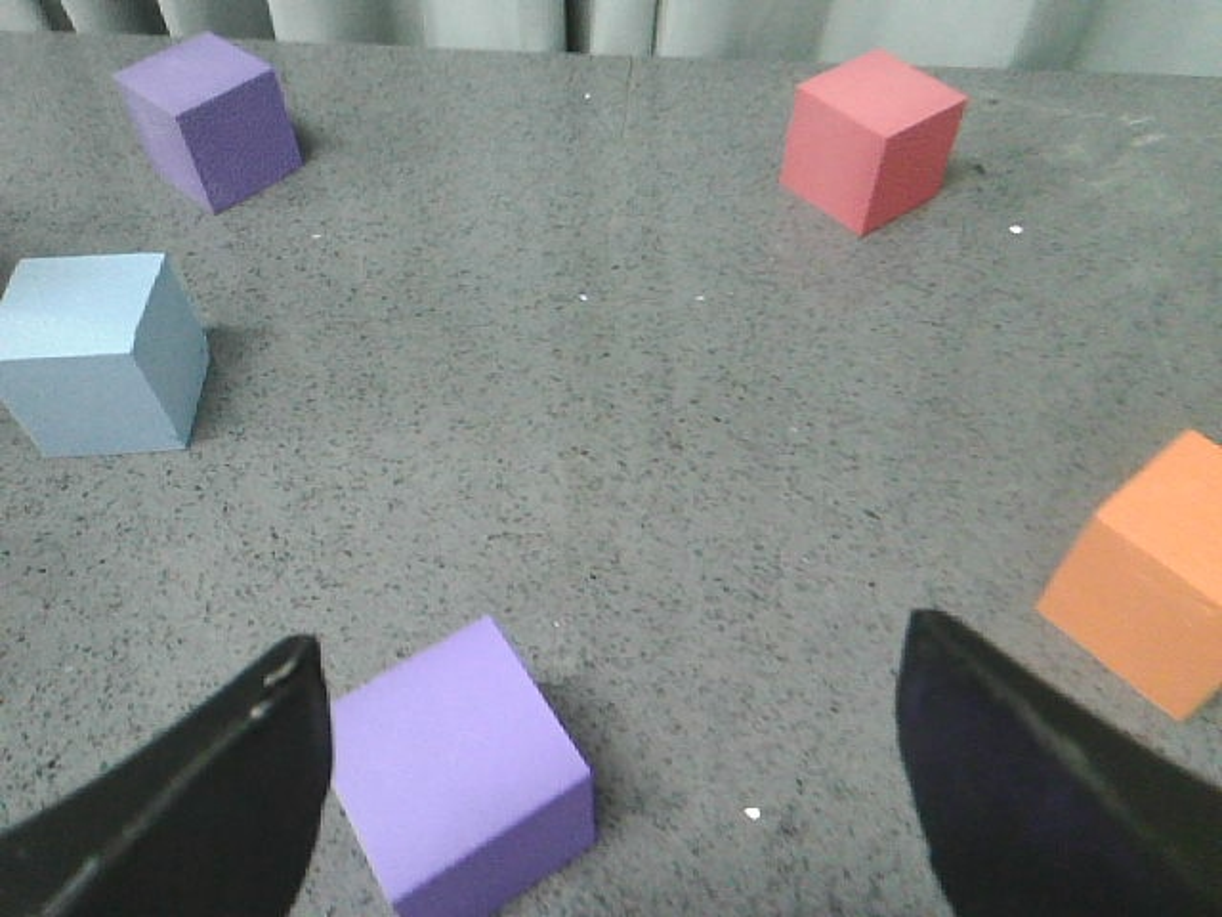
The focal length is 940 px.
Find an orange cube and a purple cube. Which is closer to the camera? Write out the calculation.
Orange cube: pixel (1144, 575), depth ~ 30.6 cm
Purple cube: pixel (461, 772), depth ~ 25.8 cm
Depths: 25.8 < 30.6
Closer to the camera: purple cube
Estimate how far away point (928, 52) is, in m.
0.624
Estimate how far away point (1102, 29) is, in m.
0.628
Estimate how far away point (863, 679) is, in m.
0.340
